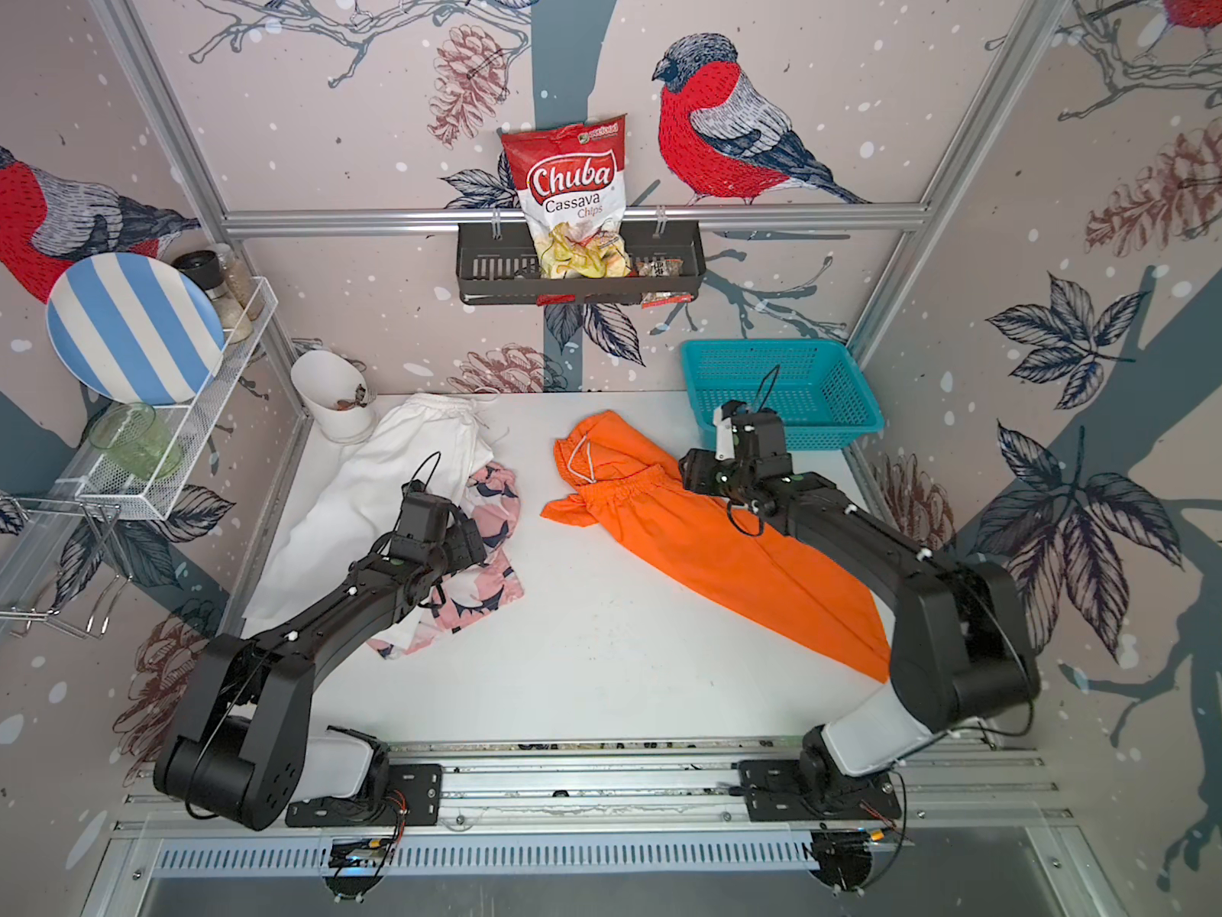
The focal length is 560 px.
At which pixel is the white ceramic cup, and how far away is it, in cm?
(329, 385), 111.6 cm
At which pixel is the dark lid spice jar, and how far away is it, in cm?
(207, 267), 80.4 cm
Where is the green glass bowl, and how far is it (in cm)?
(131, 434), 70.4 cm
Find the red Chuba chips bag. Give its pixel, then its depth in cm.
(569, 179), 81.0 cm
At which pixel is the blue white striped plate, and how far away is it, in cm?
(134, 328), 73.7 cm
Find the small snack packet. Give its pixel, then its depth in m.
(648, 267), 0.924 m
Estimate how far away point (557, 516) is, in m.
1.04
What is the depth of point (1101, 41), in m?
0.67
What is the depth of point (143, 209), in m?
0.80
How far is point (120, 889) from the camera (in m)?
0.70
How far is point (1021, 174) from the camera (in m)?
0.79
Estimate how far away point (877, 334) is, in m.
1.12
